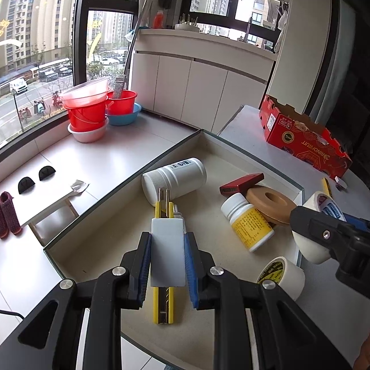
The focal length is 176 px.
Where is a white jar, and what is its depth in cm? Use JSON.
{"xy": [174, 178], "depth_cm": 18.2}
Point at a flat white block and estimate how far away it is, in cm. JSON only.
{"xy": [167, 251], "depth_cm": 11.3}
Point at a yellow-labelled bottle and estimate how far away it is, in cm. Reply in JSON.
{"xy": [250, 223], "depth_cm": 16.1}
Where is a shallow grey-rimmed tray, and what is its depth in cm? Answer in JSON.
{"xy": [104, 201], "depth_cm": 15.9}
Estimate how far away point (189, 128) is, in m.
1.455
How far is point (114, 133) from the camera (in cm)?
128.4
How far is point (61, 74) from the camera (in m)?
0.932
